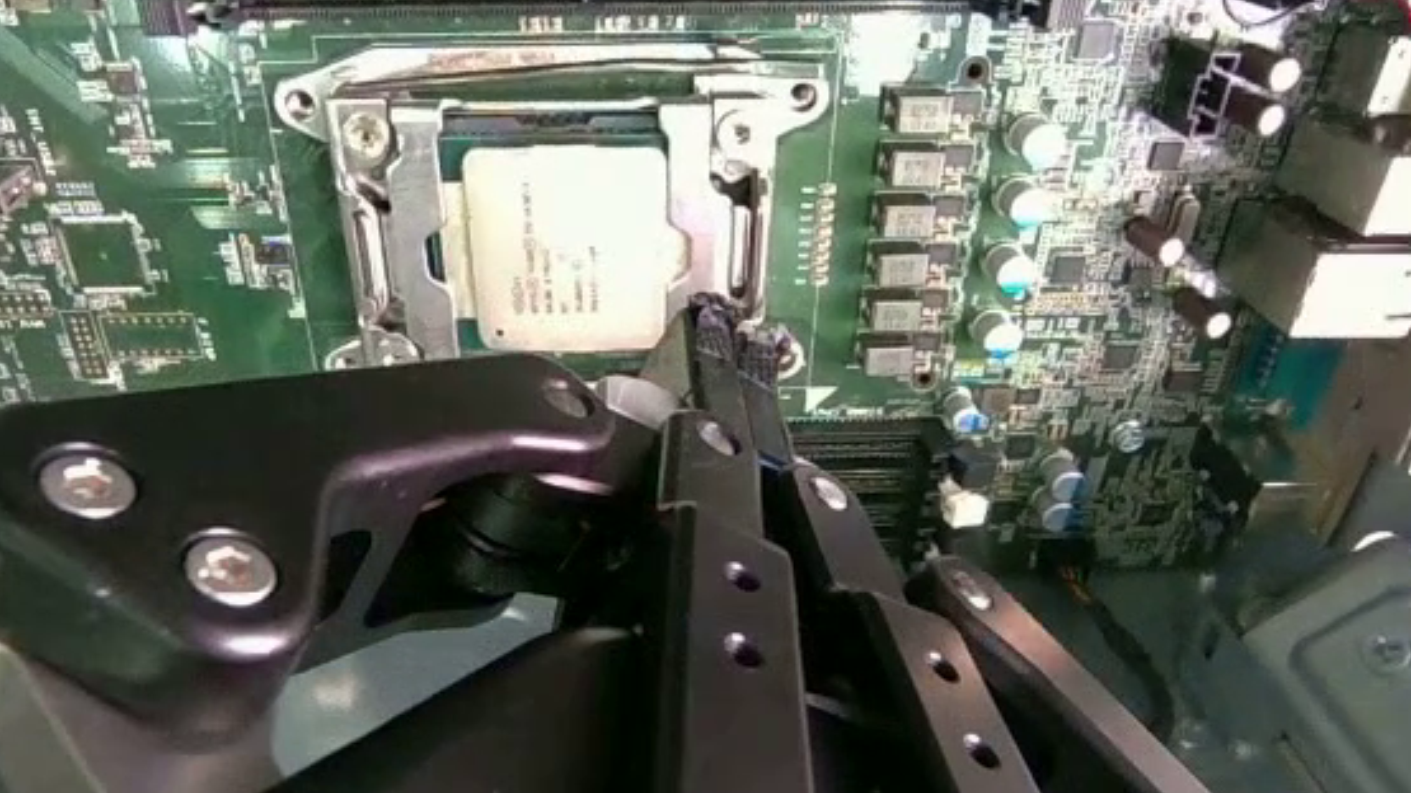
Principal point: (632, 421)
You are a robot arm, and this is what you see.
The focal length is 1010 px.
**Where would the cpu be in the camera's coordinate system (x right, y down, z forward)? Give x, y, z in metres.**
(-0.011, -0.034, 0.195)

